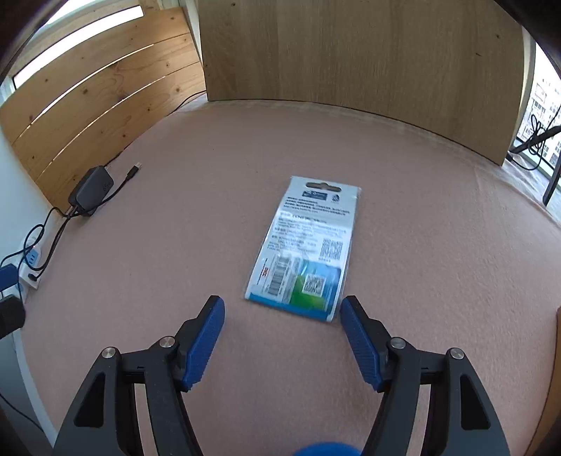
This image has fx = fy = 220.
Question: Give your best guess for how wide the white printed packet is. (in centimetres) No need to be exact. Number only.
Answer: 6

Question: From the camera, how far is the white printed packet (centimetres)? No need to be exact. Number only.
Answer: 13

